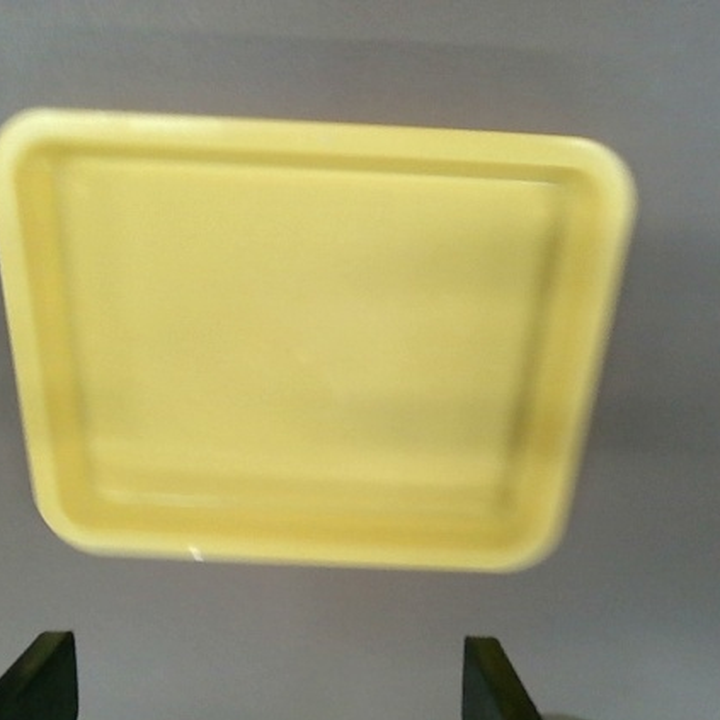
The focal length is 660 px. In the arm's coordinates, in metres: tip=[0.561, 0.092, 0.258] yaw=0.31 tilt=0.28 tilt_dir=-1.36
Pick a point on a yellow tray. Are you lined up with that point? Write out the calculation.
Yellow tray: pixel (307, 341)
Spot straight below the gripper: (310, 347)
Gap right in the picture ≈ -0.002 m
Gap up in the picture ≈ 0.004 m
Picture right, in the arm's axes = (cos(yaw), sin(yaw)) = (cos(0.31), sin(0.31)) = (0.952, 0.305)
Picture up, in the arm's axes = (-sin(yaw), cos(yaw)) = (-0.305, 0.952)
Move = gap right × picture right + gap up × picture up = -0.002 × (0.952, 0.305) + 0.004 × (-0.305, 0.952) = (-0.003, 0.003) m
Goal = tip + move = (0.561, 0.092) + (-0.003, 0.003) = (0.558, 0.095) m
Distance to move = √((-0.003)² + 0.003²) = 0.004 m
Lined up (within 0.02 m)? 0.004 < 0.02, so yes
